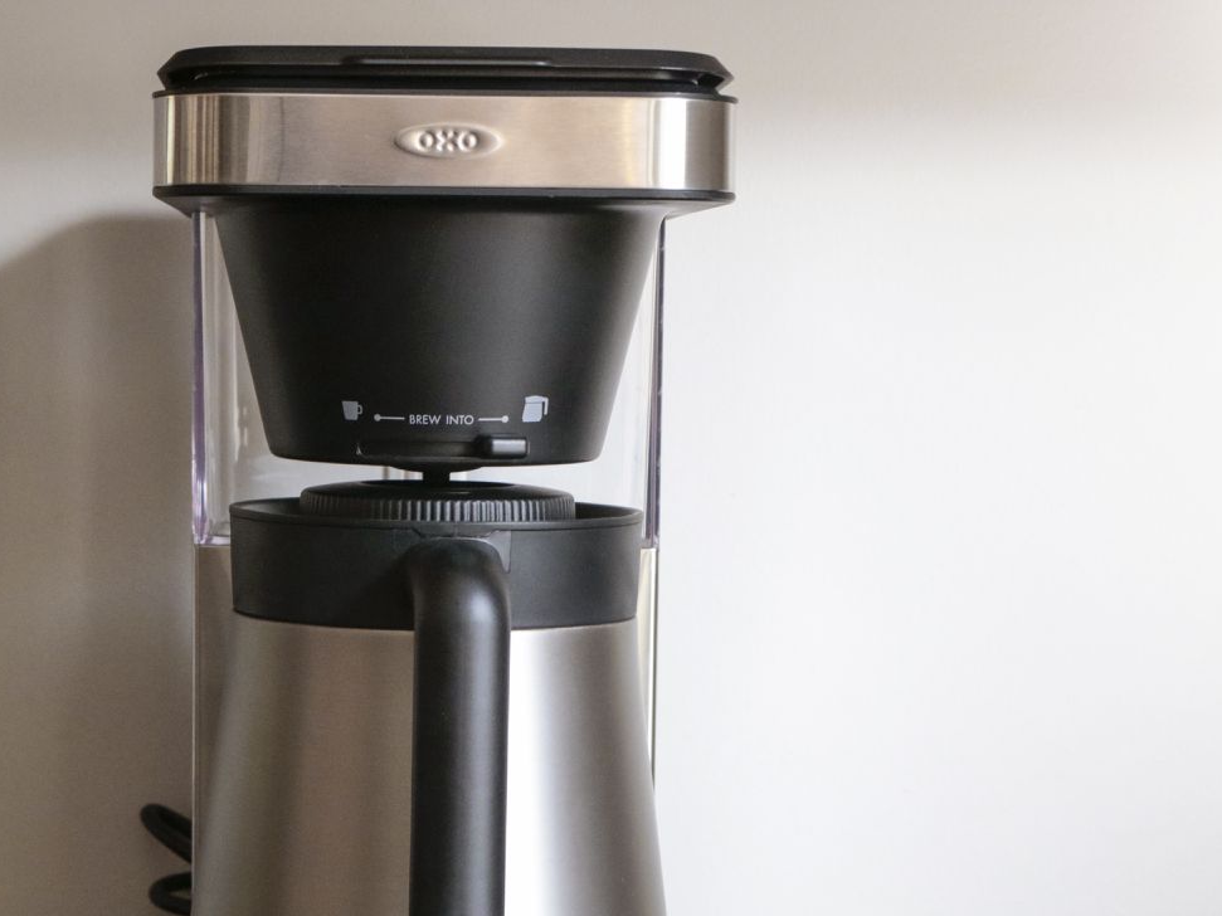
Q1. What is the longest measurement of the black ribbed carafe lid at (x=438, y=502)? Measure in inches. Round it.
A1. roughly 3 inches

